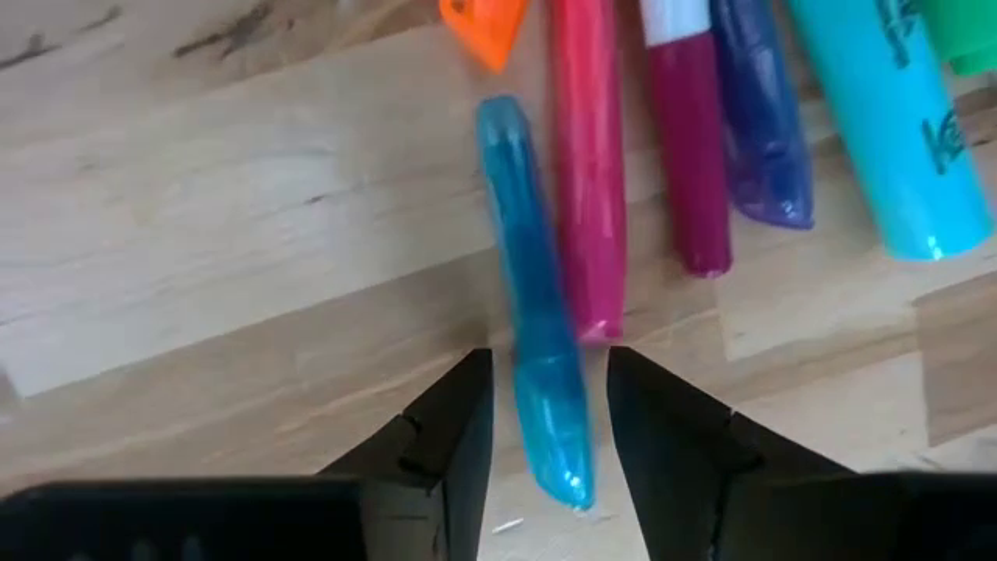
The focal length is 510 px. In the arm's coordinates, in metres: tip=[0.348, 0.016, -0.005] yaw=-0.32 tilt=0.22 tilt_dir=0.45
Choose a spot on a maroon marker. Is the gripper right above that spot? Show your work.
Maroon marker: at (686, 141)
Spot straight below the gripper: (555, 367)
Error right in the picture ≈ 0.023 m
Error up in the picture ≈ 0.048 m
Picture right, in the arm's axes = (cos(yaw), sin(yaw)) = (cos(-0.32), sin(-0.32)) = (0.949, -0.315)
Picture up, in the arm's axes = (-sin(yaw), cos(yaw)) = (0.315, 0.949)
Move = error right × picture right + error up × picture up = 0.023 × (0.949, -0.315) + 0.048 × (0.315, 0.949) = (0.037, 0.038) m
New position = tip + move = (0.348, 0.016) + (0.037, 0.038) = (0.385, 0.054) m
Length of the move = √(0.037² + 0.038²) = 0.053 m
Lined up (within 0.02 m)? 0.053 ≥ 0.02, so no
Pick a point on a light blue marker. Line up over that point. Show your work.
Light blue marker: at (533, 374)
Spot straight below the gripper: (555, 367)
Error right in the picture ≈ -0.006 m
Error up in the picture ≈ 0.001 m
Picture right, in the arm's axes = (cos(yaw), sin(yaw)) = (cos(-0.32), sin(-0.32)) = (0.949, -0.315)
Picture up, in the arm's axes = (-sin(yaw), cos(yaw)) = (0.315, 0.949)
Move = error right × picture right + error up × picture up = -0.006 × (0.949, -0.315) + 0.001 × (0.315, 0.949) = (-0.005, 0.003) m
New position = tip + move = (0.348, 0.016) + (-0.005, 0.003) = (0.343, 0.019) m
Length of the move = √((-0.005)² + 0.003²) = 0.006 m
Lined up before the move (within 0.02 m)? 0.006 < 0.02, so yes
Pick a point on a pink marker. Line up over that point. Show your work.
Pink marker: at (588, 172)
Spot straight below the gripper: (555, 367)
Error right in the picture ≈ 0.004 m
Error up in the picture ≈ 0.041 m
Picture right, in the arm's axes = (cos(yaw), sin(yaw)) = (cos(-0.32), sin(-0.32)) = (0.949, -0.315)
Picture up, in the arm's axes = (-sin(yaw), cos(yaw)) = (0.315, 0.949)
Move = error right × picture right + error up × picture up = 0.004 × (0.949, -0.315) + 0.041 × (0.315, 0.949) = (0.017, 0.038) m
New position = tip + move = (0.348, 0.016) + (0.017, 0.038) = (0.365, 0.054) m
Length of the move = √(0.017² + 0.038²) = 0.042 m
Lined up before the move (within 0.02 m)? 0.042 ≥ 0.02, so no
